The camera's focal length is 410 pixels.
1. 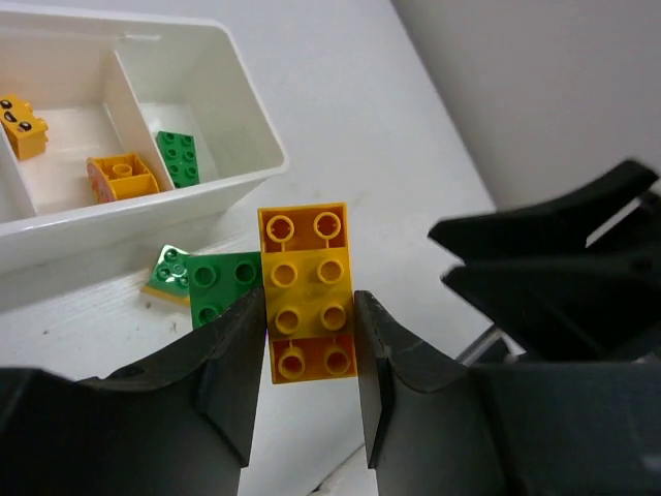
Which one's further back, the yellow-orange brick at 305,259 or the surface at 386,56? The surface at 386,56 is further.
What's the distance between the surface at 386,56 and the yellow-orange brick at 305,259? Best guess: 59 centimetres.
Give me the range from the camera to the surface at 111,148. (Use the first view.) Roughly 34 centimetres.
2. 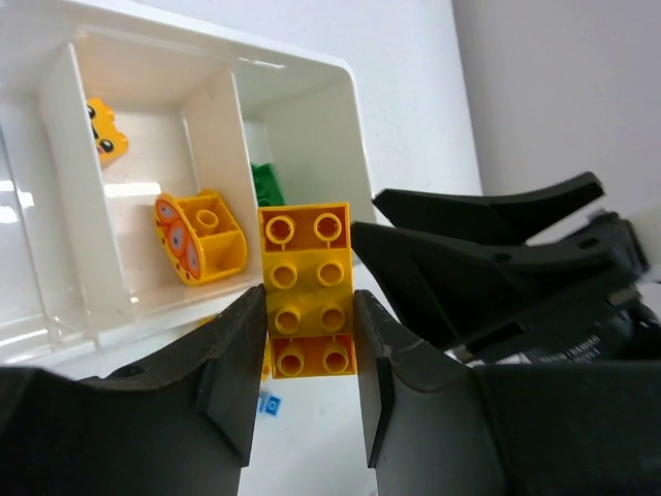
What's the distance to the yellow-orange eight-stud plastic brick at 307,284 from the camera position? Estimated at 14 centimetres.
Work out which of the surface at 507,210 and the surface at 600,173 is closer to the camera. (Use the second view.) the surface at 507,210
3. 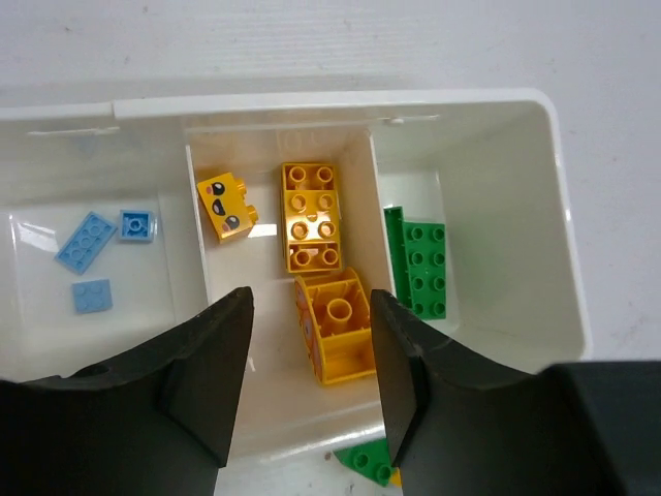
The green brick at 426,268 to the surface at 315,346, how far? It comes to 10 centimetres.
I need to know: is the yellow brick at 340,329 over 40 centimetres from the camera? no
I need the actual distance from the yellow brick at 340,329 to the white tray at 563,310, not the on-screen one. Close to 11 centimetres.
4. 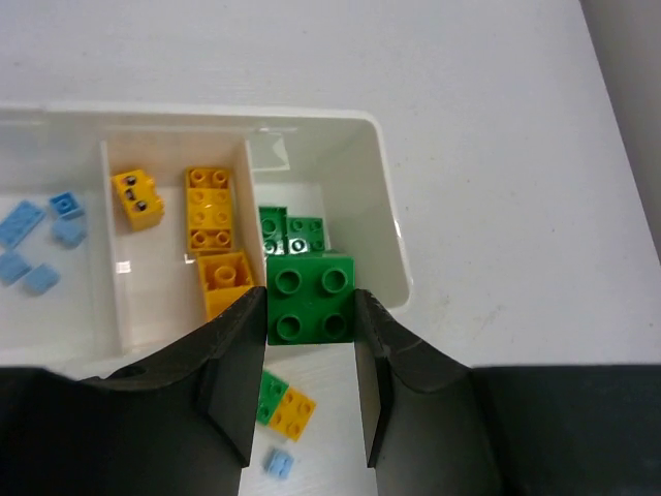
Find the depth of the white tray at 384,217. Roughly 28 centimetres.
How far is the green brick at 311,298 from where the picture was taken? That's 15 centimetres.
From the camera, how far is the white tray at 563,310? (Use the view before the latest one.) I'd estimate 20 centimetres.
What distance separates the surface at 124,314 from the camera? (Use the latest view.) 27 centimetres, roughly.
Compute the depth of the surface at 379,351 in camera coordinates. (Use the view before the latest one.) Roughly 13 centimetres from the viewpoint.
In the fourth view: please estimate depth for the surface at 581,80 About 54 centimetres.
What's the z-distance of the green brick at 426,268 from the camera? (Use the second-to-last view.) I'd say 26 centimetres.
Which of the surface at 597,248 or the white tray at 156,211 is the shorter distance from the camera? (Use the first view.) It looks like the surface at 597,248 is nearer.
